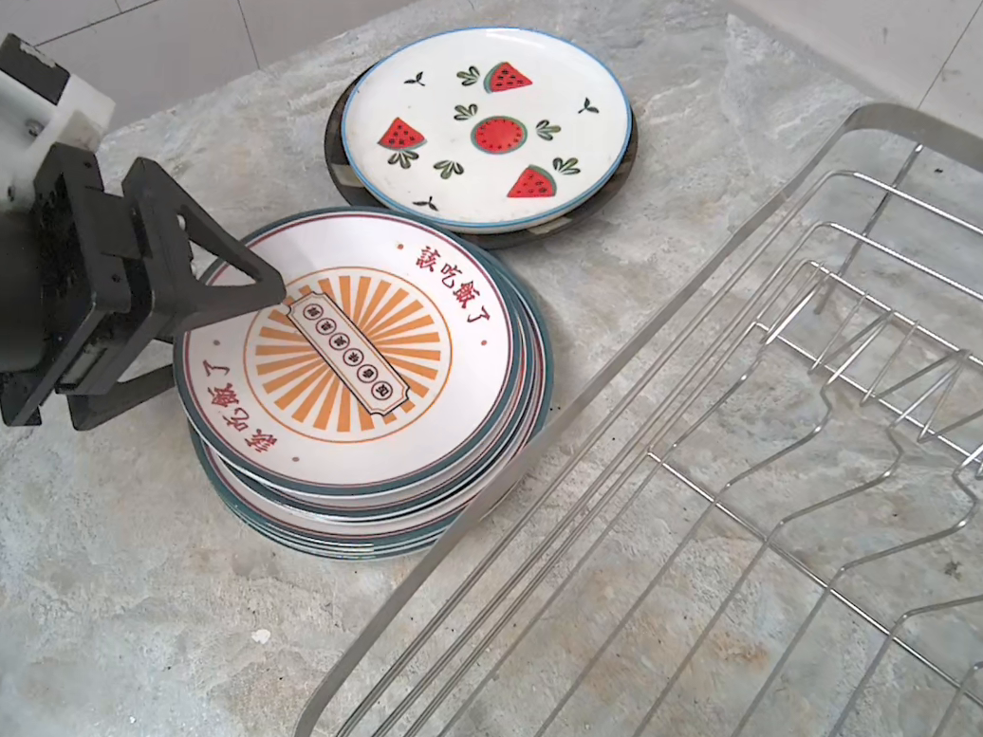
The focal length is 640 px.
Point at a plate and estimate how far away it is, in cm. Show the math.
Position in the image: (486, 124)
Opposite edges: (344, 147), (630, 112)
Apparent span = √((630 − 344)² + (147 − 112)²) = 288 px
Physical span ≈ 20.7 cm
Distance from the camera = focal length × physical span / apparent span = 640 × 20.7 / 288 = 46.0 cm
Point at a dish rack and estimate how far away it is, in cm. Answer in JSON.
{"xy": [954, 516], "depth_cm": 33.4}
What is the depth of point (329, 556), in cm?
31.0
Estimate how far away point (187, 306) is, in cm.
24.9
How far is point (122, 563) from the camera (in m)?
0.34
